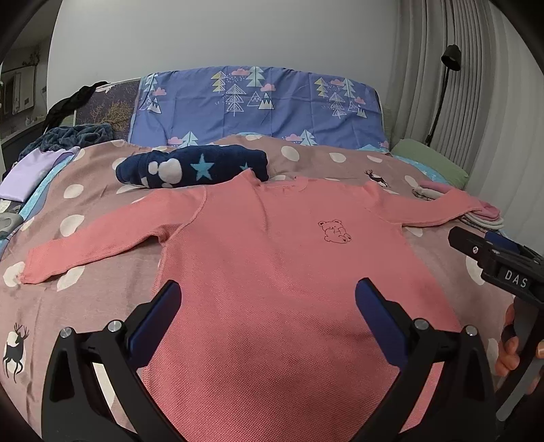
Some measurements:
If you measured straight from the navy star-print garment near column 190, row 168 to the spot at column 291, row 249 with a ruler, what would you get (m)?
~0.283 meters
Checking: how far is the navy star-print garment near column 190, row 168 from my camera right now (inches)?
~16.2 inches
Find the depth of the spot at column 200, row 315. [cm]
~17.1 centimeters
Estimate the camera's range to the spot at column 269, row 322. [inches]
~7.0 inches
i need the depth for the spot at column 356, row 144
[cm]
~107.3 centimeters
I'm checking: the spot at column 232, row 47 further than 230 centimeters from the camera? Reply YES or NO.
NO
